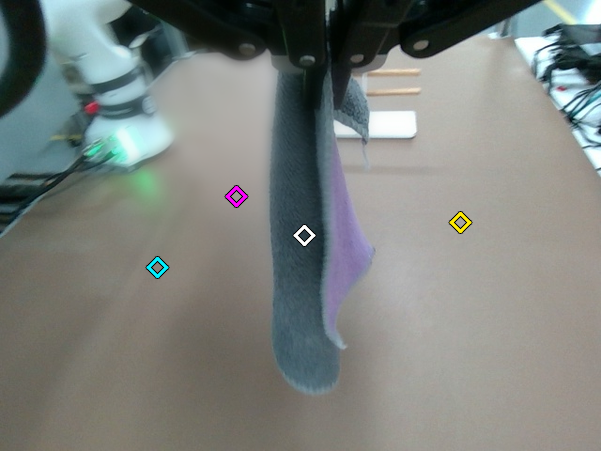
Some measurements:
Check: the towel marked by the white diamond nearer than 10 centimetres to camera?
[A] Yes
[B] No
B
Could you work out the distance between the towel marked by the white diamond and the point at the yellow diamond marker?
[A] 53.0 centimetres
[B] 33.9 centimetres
A
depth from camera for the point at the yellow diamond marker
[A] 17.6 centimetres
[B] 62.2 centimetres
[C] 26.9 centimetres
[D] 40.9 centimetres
B
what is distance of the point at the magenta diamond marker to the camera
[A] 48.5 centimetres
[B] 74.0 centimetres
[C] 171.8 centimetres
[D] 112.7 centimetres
B
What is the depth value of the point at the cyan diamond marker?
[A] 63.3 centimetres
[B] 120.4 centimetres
A
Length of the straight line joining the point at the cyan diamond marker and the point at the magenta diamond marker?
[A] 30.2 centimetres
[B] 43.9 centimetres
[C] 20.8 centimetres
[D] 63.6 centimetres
C
